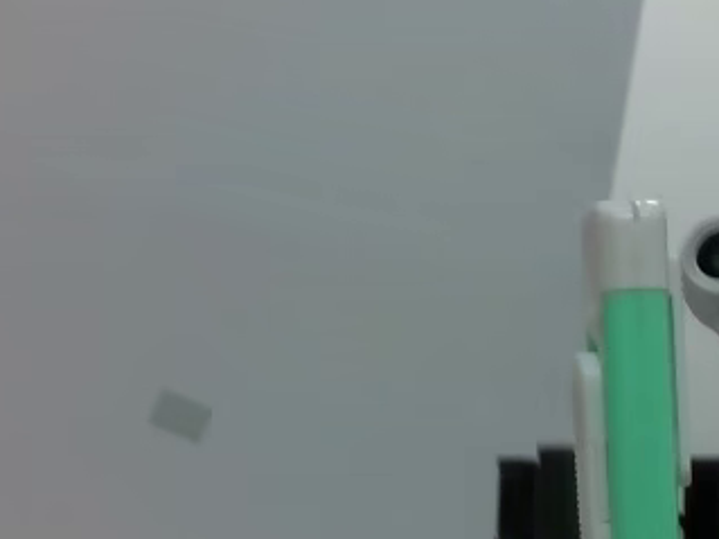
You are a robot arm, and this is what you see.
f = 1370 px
Depth of the point located at 165,323 from the viewer?
73.3 cm from the camera.
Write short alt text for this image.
Gripper over a nearly bare grey surface
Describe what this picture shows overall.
A plain, pale grey surface fills most of the view, with a small, darker grey four-sided patch towards the lower left. At the right are green, white and black parts that look like the gripper, beside a brighter white area.
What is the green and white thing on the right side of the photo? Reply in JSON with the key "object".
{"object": "what looks like part of the gripper"}
How far off is the surface at 158,21 from whoever took this picture?
Looks like 75.7 cm.
Depth of the surface at 316,258 from the viewer?
73.2 cm or so.
